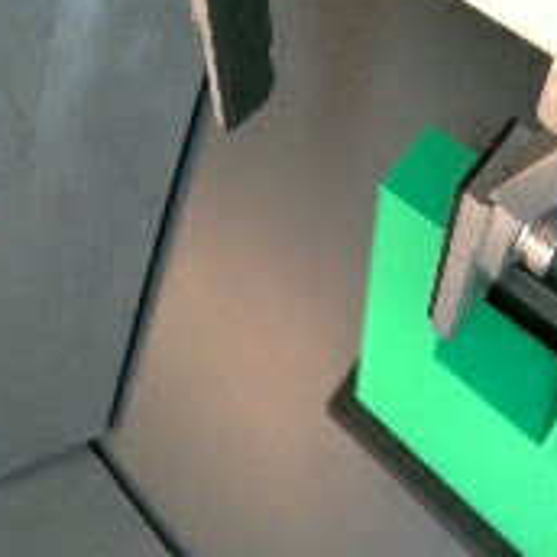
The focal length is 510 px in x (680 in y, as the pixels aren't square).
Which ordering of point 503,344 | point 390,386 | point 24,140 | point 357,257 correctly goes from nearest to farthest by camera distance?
1. point 503,344
2. point 390,386
3. point 357,257
4. point 24,140

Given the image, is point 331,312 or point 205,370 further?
point 205,370

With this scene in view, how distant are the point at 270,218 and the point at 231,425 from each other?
0.325 ft

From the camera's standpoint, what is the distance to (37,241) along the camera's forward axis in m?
0.318

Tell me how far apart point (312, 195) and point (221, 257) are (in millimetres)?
68

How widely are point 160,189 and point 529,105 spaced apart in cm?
20.9

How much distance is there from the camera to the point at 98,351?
0.344 metres

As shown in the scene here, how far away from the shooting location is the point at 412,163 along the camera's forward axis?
6.27 inches

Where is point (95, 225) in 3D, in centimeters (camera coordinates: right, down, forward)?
(-11.2, -2.5, 31.9)

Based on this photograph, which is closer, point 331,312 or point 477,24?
point 477,24

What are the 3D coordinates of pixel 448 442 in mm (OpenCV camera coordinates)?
(67, 48, 194)

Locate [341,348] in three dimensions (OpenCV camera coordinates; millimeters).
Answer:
(34, 28, 268)

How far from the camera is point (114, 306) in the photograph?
336mm

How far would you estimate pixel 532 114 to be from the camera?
21.3 centimetres

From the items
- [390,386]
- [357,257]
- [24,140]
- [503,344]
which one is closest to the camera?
[503,344]

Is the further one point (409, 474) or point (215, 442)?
point (215, 442)

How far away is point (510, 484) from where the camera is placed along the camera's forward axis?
17.8 centimetres

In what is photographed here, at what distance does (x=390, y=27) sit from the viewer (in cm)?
24.6

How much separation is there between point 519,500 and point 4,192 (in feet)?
0.978

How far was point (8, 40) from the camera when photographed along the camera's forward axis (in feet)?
0.935

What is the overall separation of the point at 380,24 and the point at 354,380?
13.2 centimetres

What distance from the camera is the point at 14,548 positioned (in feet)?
1.142

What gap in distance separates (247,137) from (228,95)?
0.134m
